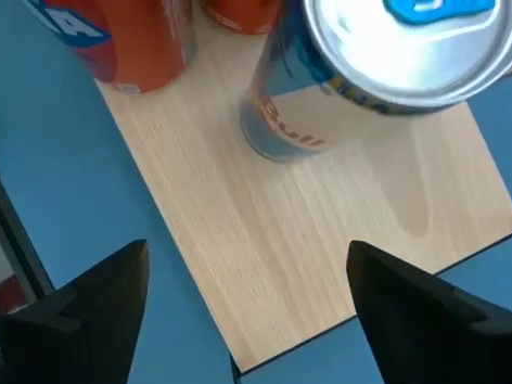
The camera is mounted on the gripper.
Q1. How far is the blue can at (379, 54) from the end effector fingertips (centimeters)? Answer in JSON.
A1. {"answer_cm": 6.4}

